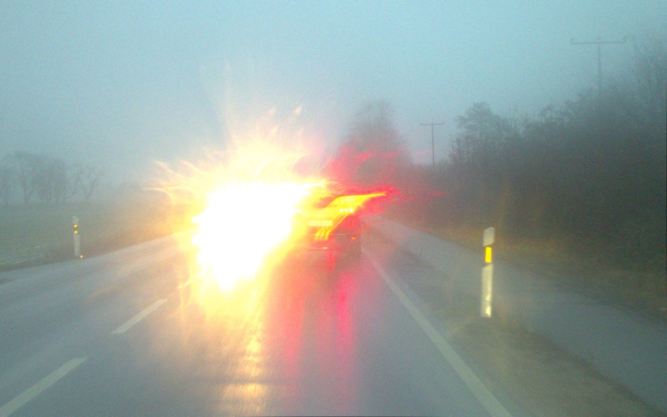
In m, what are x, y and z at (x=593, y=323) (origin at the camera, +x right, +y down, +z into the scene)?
(3.37, 1.51, 15.25)

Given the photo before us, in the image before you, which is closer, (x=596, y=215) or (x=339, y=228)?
(x=339, y=228)

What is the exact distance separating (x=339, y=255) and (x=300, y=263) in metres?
0.81

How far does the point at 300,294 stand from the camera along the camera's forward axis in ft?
79.8

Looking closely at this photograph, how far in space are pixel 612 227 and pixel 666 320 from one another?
982 cm

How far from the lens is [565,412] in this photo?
856 cm

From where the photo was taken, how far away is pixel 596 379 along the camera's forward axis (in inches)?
409

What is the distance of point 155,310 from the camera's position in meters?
15.2

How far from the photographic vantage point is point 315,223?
955 inches

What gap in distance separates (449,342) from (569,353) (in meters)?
1.19

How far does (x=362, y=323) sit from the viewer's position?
24.3 m

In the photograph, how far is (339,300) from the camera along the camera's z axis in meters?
24.4

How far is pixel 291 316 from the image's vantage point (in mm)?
24332

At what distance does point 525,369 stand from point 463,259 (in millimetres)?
3732

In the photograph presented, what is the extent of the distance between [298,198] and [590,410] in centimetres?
1587

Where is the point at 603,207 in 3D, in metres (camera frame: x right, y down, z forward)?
(6.14, 0.07, 26.82)

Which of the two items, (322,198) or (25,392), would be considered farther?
(322,198)

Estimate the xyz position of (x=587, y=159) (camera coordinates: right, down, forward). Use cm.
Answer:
(593, -102, 2754)

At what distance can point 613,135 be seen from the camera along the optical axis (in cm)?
2744

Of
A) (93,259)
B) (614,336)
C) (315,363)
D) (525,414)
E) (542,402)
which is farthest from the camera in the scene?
(93,259)

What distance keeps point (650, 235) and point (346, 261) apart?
616cm

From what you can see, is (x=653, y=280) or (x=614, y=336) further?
(x=653, y=280)

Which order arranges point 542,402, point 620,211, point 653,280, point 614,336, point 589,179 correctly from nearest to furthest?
point 542,402 < point 614,336 < point 653,280 < point 620,211 < point 589,179
